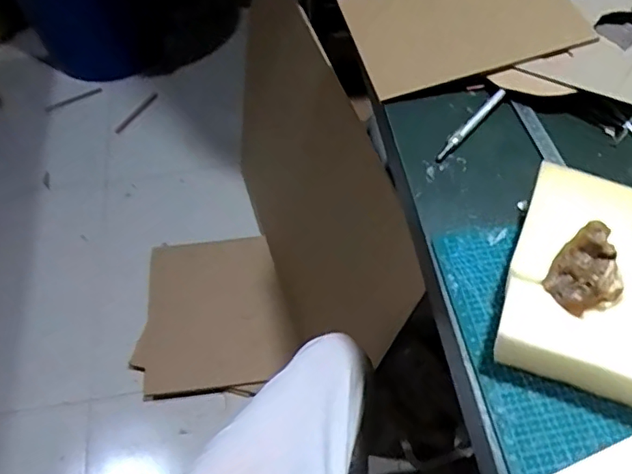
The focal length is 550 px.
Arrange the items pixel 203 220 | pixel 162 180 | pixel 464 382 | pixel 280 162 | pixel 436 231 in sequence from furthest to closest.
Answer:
pixel 203 220 → pixel 162 180 → pixel 280 162 → pixel 436 231 → pixel 464 382

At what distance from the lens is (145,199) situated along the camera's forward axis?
4.786 feet

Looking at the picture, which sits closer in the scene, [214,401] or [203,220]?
[214,401]

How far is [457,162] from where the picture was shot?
0.490 meters

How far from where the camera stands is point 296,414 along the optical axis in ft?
1.872

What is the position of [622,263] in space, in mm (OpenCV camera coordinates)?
(212, 19, 379)

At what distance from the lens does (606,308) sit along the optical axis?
36.2 centimetres

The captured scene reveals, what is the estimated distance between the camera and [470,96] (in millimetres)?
531

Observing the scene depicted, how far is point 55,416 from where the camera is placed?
41.95 inches

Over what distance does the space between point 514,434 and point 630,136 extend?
307 millimetres

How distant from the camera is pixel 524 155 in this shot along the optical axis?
1.594 ft

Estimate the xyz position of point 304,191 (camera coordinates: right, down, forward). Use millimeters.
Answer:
(-25, -98, 1179)

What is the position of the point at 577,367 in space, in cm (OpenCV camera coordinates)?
(16.7, 8.3, 35.1)

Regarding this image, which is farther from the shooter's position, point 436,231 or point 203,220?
point 203,220

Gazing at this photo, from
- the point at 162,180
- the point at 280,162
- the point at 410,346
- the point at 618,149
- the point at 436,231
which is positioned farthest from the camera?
the point at 162,180

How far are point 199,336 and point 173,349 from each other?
60mm

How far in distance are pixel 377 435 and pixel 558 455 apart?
720 mm

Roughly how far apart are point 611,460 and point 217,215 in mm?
1398

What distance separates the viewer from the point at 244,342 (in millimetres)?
1126

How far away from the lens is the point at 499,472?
1.134 ft

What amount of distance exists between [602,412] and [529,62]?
33.2cm

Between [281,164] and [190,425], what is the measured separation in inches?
22.53
